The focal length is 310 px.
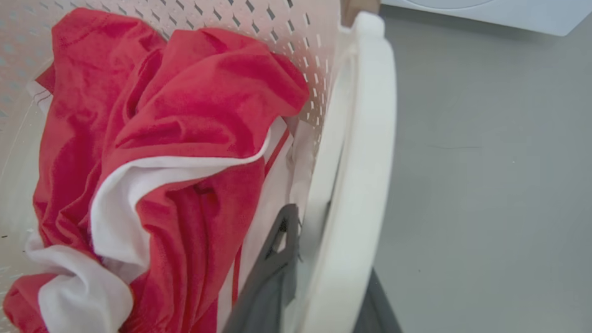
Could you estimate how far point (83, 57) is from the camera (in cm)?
21.2

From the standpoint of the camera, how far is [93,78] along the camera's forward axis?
21.0 cm

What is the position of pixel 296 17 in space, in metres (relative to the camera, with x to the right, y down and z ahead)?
(0.000, -0.074, 0.156)

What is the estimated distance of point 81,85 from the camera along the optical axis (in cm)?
20.8

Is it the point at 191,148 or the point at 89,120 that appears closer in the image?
the point at 191,148

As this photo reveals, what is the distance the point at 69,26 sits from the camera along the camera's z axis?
212 millimetres

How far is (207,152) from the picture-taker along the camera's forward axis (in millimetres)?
140

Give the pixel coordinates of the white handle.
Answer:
(363, 153)

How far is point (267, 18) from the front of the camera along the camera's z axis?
17.0 centimetres

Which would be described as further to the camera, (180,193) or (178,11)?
(178,11)

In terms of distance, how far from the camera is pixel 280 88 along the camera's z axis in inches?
6.32

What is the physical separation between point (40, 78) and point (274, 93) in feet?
0.67

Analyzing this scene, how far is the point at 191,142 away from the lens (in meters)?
0.15

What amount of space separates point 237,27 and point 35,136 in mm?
193

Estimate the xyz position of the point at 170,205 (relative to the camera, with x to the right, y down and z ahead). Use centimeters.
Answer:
(-5.4, 1.7, 13.4)

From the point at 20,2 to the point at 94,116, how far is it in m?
0.10
